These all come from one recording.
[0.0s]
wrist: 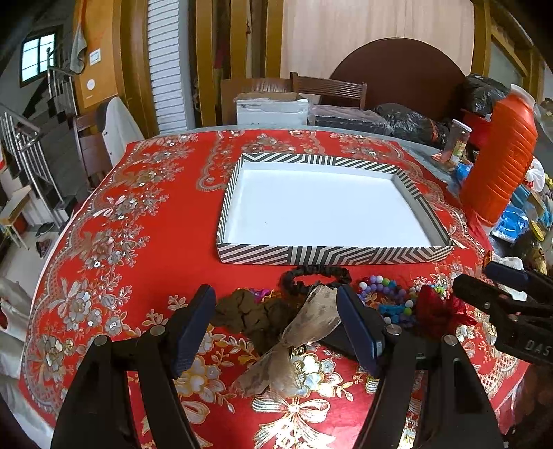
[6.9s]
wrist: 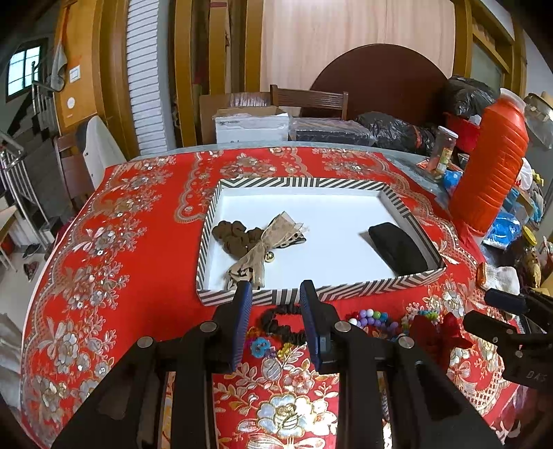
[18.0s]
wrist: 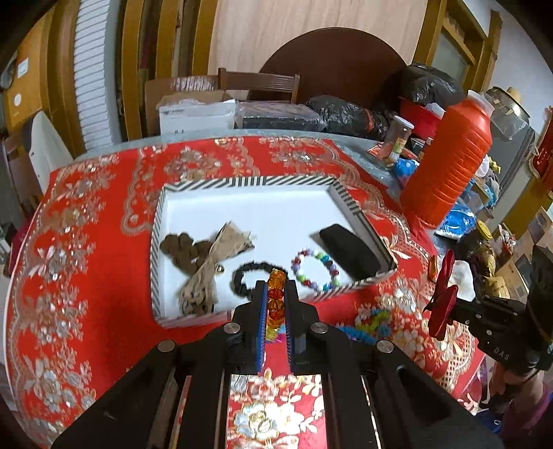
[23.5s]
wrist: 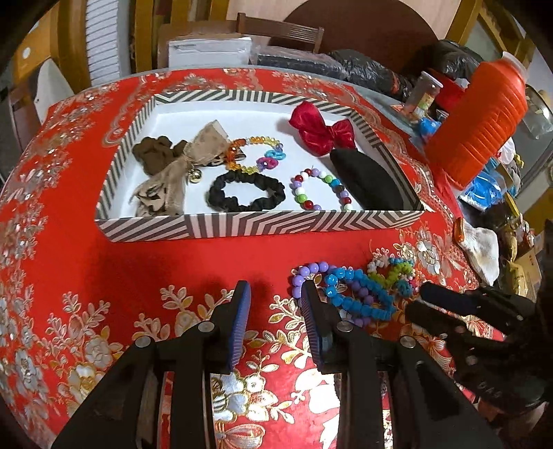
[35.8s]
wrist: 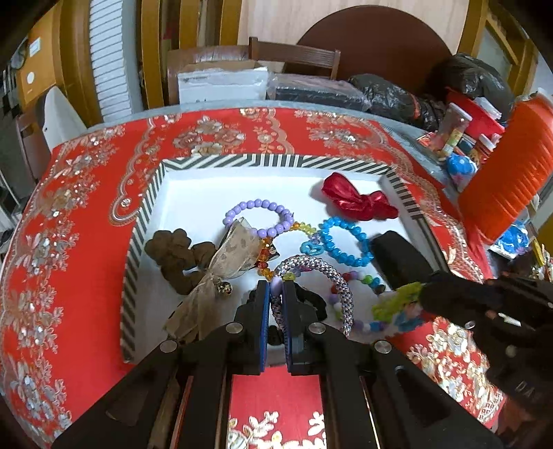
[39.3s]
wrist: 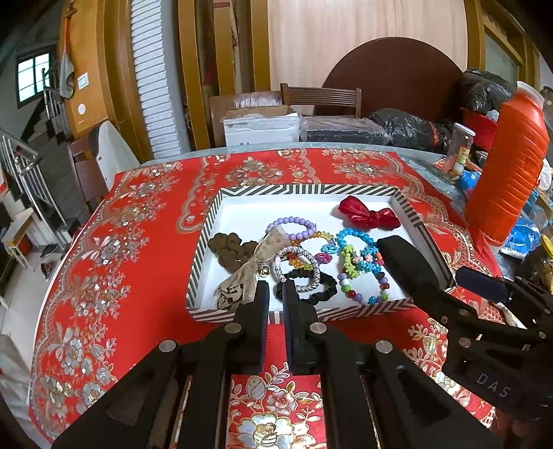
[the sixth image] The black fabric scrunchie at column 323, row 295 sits 23.4 cm from the camera.
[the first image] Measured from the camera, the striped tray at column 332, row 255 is 23.3 cm away.
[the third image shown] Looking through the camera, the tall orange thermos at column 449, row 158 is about 29.1 cm away.
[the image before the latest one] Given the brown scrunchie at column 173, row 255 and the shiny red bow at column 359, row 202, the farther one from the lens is the shiny red bow.
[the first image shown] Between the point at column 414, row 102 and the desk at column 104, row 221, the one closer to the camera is the desk at column 104, row 221.
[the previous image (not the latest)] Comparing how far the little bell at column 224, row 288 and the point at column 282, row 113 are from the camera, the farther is the point at column 282, row 113.
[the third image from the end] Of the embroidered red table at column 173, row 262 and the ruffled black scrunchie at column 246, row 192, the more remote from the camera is the ruffled black scrunchie.
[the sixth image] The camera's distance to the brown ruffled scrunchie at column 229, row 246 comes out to 27.3 cm.
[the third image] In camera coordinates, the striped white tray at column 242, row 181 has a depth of 35.7 cm.
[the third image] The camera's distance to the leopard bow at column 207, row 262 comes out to 23.9 cm.
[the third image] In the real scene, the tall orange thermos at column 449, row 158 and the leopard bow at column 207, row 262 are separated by 45.3 cm, point to point.
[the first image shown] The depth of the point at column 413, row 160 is 50.8 cm.
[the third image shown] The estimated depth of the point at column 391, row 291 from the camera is 29.4 cm.
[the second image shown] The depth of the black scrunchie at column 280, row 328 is 19.3 cm.
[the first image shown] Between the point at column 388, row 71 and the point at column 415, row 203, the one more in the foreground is the point at column 415, row 203.
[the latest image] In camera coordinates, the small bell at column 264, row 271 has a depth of 26.0 cm.
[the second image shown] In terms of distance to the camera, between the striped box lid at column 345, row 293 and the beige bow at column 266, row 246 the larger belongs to the beige bow.
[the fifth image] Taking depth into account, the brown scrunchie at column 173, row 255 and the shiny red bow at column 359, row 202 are 21.2 cm apart.
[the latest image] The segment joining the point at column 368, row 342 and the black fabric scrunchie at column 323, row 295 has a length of 7.7 cm.
